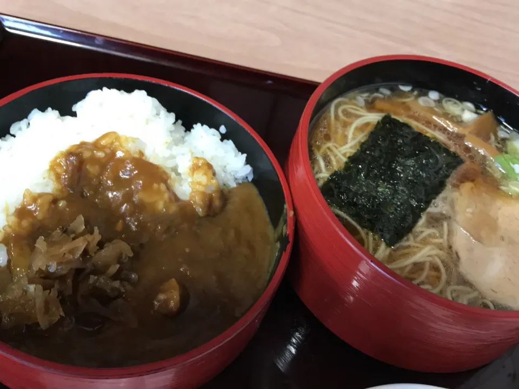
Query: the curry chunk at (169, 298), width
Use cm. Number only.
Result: 1.5
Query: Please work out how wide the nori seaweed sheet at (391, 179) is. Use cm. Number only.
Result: 5.3
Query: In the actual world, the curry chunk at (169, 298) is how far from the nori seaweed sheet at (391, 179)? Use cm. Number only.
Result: 11.2
